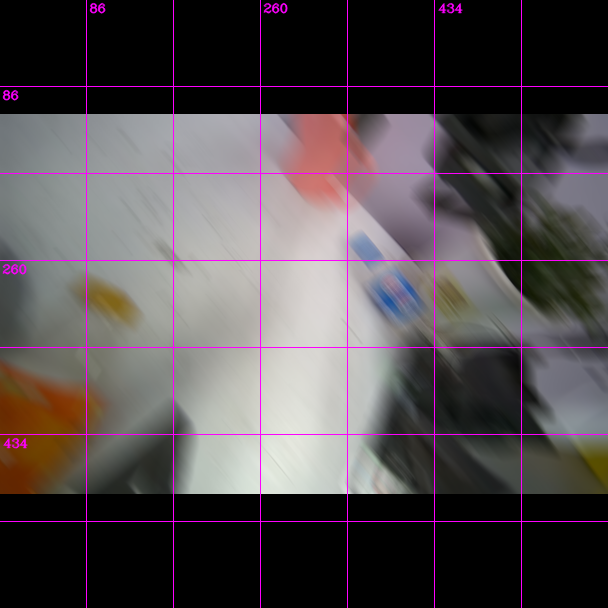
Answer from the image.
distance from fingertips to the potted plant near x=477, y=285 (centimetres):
32
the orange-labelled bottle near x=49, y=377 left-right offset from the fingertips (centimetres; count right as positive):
-18
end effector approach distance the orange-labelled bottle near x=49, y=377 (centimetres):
5
